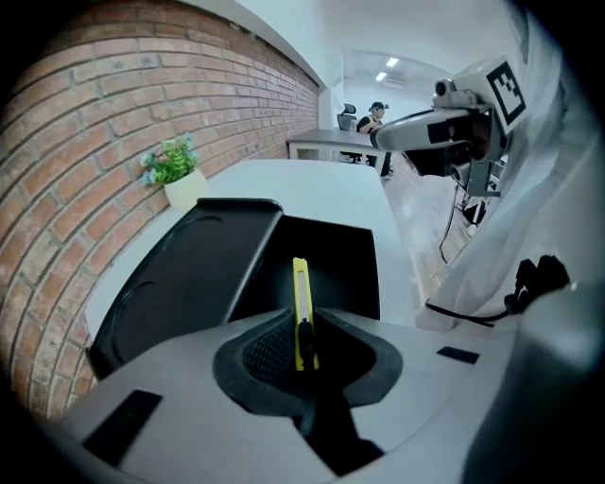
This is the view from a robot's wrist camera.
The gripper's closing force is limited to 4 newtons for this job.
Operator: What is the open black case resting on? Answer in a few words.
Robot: A white table.
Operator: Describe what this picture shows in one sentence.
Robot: A gripper holds a yellow cutter-like tool near an open black case on a white table, with a potted plant by a brick wall, a robot arm to the right and a person in the background.
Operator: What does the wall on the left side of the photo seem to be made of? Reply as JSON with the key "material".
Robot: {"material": "brick"}
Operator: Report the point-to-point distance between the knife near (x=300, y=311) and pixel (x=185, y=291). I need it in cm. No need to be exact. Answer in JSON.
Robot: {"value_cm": 10}
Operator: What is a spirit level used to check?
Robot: A spirit level is used to check whether a surface is perfectly horizontal or vertical.
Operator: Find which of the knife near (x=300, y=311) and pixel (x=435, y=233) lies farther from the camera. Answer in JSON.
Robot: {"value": "pixel (x=435, y=233)"}
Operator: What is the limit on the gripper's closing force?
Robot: The closing force is limited to 4 newtons.
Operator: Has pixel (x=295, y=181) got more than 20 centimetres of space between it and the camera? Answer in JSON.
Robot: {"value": true}
